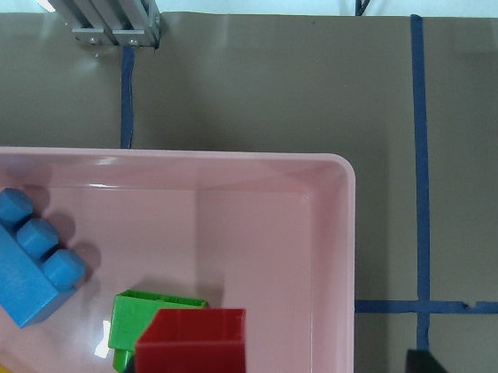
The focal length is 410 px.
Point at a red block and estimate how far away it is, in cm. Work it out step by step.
Location: (191, 369)
Edge pixels: (136, 367), (245, 367)
Apparent size = 245 - 136 = 109 px
Real size ≈ 3.2 cm
Depth = focal length · real size / apparent size = 410 · 3.2 / 109 = 12.0 cm
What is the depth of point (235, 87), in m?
0.34
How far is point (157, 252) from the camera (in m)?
0.33
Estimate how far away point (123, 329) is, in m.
0.29
